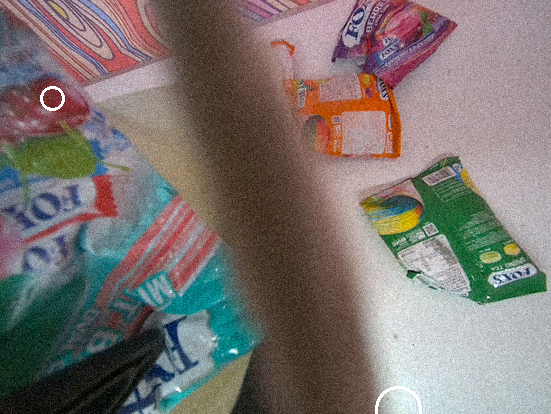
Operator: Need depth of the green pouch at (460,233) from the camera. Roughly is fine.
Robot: 271 mm.
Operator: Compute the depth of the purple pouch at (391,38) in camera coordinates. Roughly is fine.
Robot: 330 mm.
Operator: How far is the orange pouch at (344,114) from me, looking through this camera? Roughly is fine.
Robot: 334 mm.
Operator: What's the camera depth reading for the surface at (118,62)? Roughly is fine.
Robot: 572 mm.
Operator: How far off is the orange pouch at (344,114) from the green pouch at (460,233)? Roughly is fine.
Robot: 199 mm.
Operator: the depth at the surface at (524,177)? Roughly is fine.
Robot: 291 mm.
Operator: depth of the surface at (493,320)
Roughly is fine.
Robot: 274 mm.
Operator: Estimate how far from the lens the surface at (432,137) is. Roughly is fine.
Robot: 329 mm.
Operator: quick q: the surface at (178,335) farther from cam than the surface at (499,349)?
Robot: No.
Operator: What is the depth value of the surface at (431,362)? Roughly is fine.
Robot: 282 mm.
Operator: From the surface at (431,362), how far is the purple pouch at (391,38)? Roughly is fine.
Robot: 399 mm.
